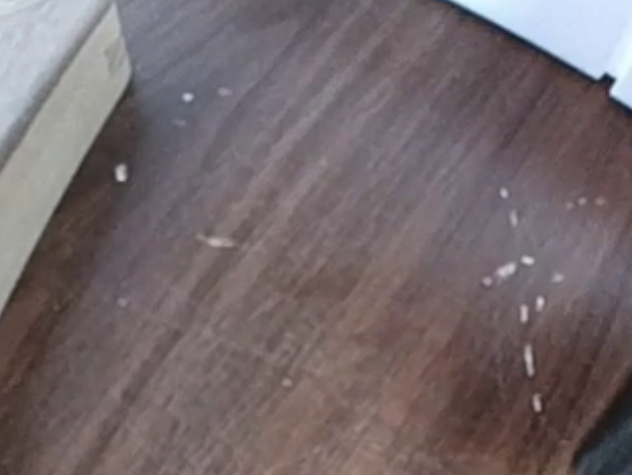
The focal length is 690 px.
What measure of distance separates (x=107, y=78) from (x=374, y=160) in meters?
0.06

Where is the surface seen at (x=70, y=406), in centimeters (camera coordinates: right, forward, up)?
(-4.2, 10.8, -2.8)

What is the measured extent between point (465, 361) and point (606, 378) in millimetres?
27

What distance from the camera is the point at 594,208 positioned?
131mm

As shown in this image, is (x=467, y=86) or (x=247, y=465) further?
(x=467, y=86)

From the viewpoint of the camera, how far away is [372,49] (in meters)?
0.15

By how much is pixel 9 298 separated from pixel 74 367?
0.76 inches

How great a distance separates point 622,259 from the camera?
0.12 m

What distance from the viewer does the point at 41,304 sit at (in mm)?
116

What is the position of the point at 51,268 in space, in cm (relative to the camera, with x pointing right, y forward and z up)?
(-4.8, 12.0, -0.5)

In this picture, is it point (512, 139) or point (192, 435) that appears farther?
point (512, 139)

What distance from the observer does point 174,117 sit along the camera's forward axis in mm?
137

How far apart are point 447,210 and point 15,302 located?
0.269ft

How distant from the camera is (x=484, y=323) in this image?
0.12 meters

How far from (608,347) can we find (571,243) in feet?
0.07

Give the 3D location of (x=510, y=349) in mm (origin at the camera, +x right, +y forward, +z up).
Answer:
(34, 116, -19)

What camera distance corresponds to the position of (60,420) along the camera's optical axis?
107 millimetres

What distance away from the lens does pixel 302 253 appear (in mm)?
123

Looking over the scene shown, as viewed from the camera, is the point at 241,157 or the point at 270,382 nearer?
the point at 270,382

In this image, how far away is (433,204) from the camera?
12.9cm

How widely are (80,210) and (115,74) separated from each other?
0.03 metres
